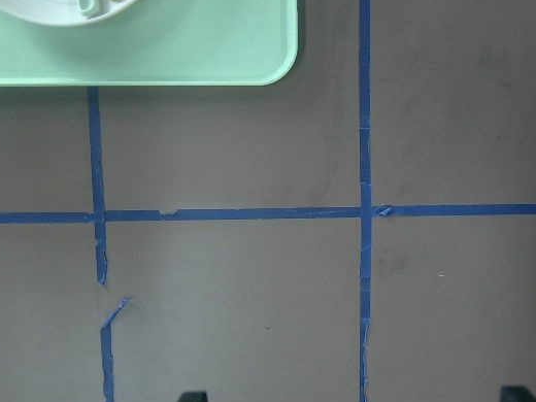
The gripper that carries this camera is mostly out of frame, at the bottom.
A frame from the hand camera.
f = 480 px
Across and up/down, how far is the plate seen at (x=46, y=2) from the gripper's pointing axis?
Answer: Left 23.8 centimeters, up 22.0 centimeters.
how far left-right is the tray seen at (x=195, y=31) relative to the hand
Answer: Left 11.9 centimeters.
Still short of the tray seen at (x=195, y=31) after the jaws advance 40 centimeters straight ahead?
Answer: Nope.
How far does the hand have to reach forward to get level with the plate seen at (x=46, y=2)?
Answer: 25.7 centimeters.
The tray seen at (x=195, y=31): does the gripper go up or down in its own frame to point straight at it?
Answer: Up.
